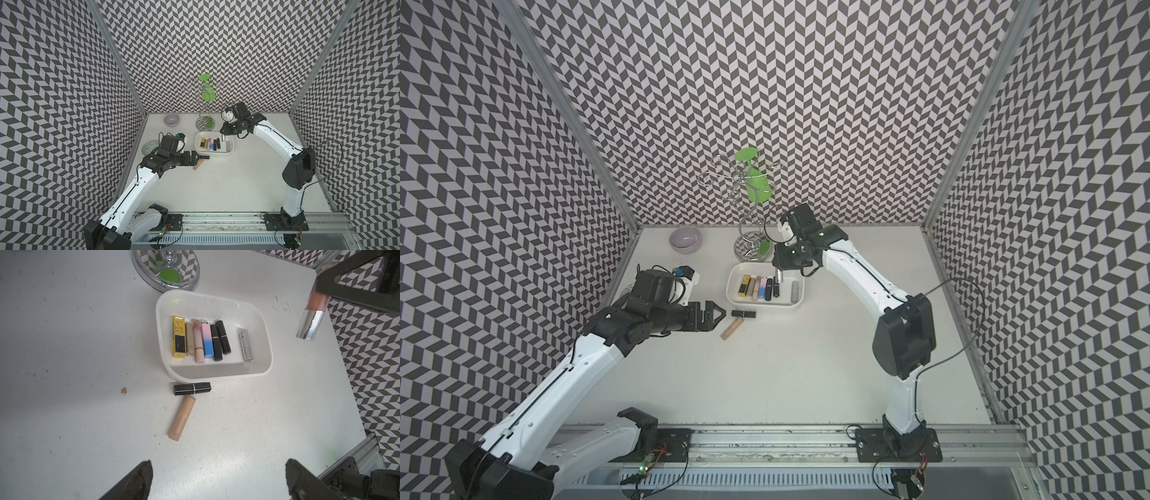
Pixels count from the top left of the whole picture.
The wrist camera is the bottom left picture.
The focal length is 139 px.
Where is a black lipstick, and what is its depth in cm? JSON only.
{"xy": [192, 388], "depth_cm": 28.8}
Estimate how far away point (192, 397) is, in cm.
29.8
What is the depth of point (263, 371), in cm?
33.1
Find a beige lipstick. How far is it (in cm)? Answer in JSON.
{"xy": [181, 417], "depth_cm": 27.8}
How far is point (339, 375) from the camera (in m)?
0.557
